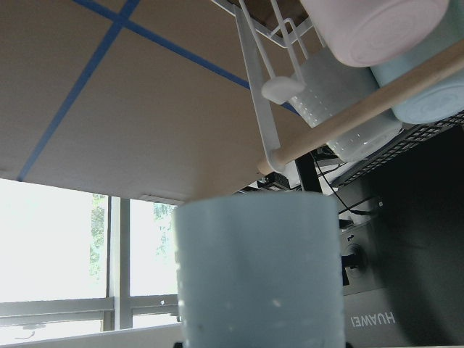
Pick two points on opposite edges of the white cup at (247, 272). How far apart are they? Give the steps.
Physical size ≈ 5.5 cm
Endpoints: (178, 276), (340, 268)
Apparent size = √((340 − 178)² + (276 − 268)²) = 162 px
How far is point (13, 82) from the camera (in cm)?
37.3
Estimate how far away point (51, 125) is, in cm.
45.2
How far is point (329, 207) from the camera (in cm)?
11.1
